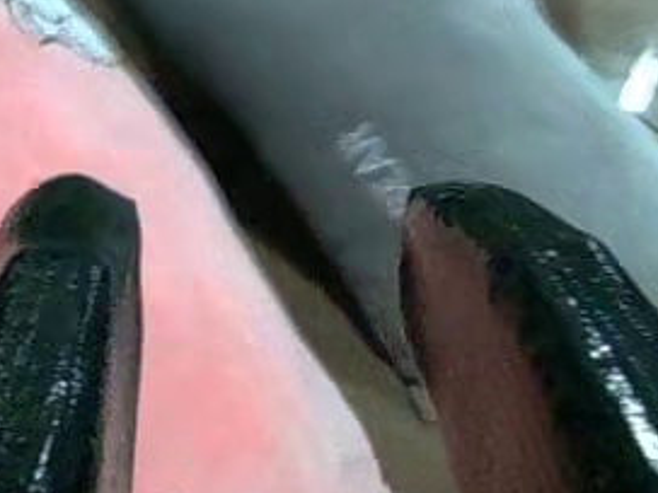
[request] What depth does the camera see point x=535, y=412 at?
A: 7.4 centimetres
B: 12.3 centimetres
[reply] A: 7.4 centimetres
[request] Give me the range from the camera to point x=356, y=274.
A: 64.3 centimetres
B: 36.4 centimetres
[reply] A: 64.3 centimetres
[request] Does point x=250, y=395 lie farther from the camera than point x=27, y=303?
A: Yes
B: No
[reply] A: Yes
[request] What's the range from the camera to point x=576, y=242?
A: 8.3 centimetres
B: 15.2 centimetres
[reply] A: 8.3 centimetres
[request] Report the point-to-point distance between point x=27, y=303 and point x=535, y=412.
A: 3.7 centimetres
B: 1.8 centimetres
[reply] A: 3.7 centimetres
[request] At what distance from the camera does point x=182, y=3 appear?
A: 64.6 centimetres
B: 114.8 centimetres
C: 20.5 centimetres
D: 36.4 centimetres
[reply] A: 64.6 centimetres
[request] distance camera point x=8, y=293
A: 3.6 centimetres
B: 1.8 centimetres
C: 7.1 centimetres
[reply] C: 7.1 centimetres
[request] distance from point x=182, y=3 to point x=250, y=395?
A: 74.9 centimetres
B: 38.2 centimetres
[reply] B: 38.2 centimetres
